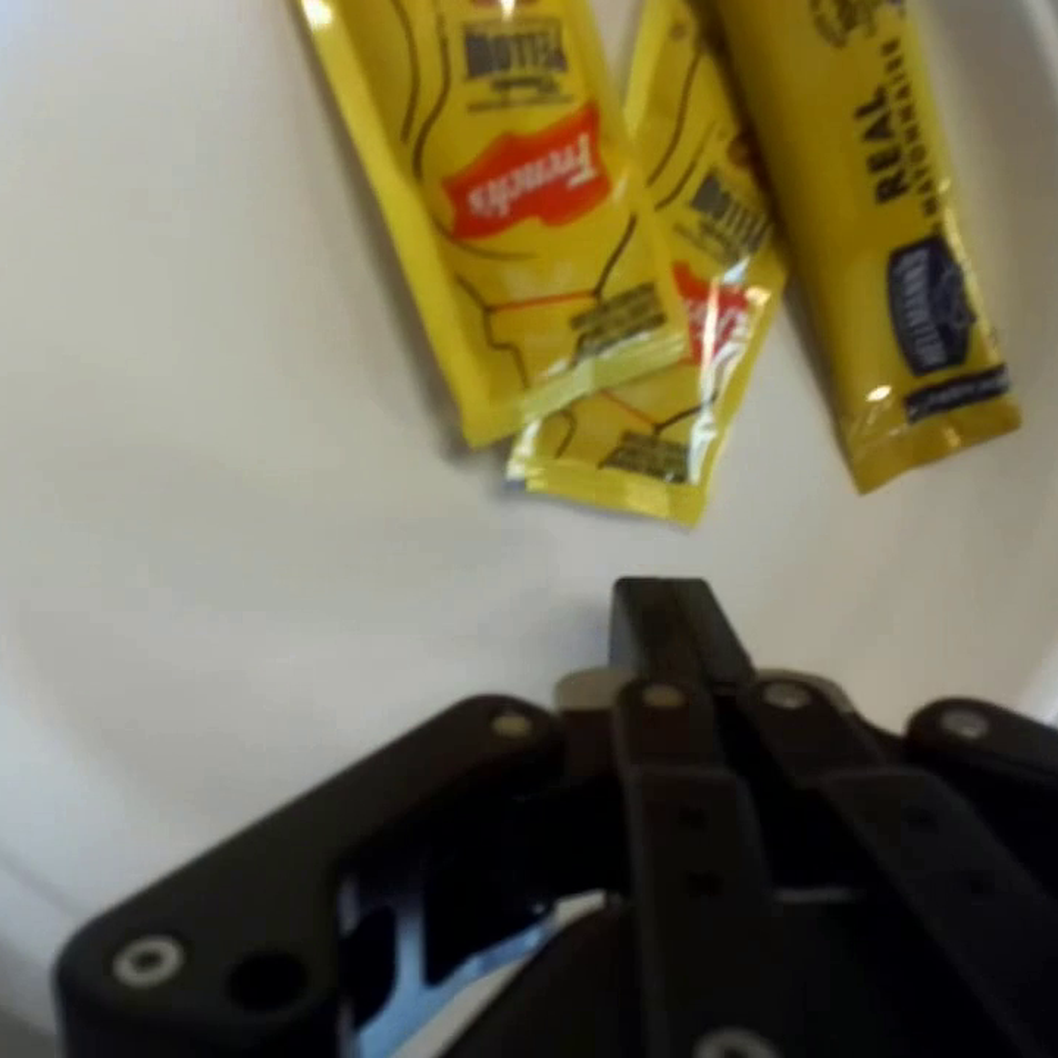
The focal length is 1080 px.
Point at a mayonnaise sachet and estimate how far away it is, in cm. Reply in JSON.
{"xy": [872, 234], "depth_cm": 16.9}
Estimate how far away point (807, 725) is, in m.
0.122
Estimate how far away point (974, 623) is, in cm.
20.7
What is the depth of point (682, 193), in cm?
16.4
